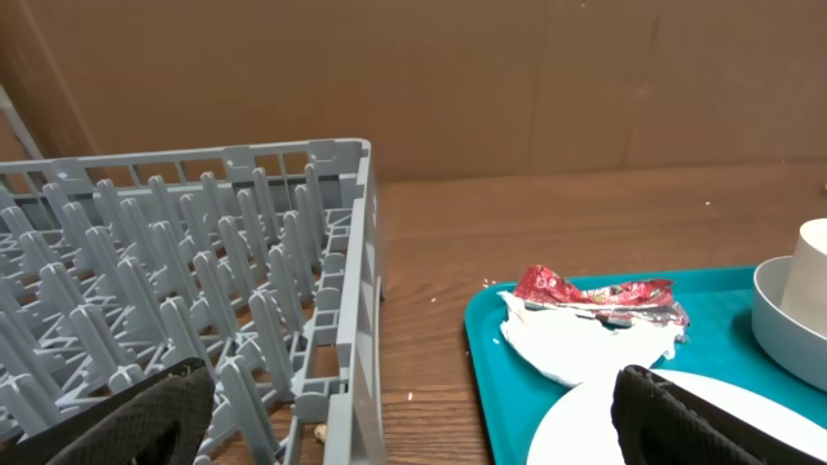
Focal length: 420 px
end effector advance needed to reach the grey bowl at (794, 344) = 14.2 cm
claw tip to the white cup distance = 31.0 cm
the grey bowl horizontal offset from tool tip = right: 24.9 cm
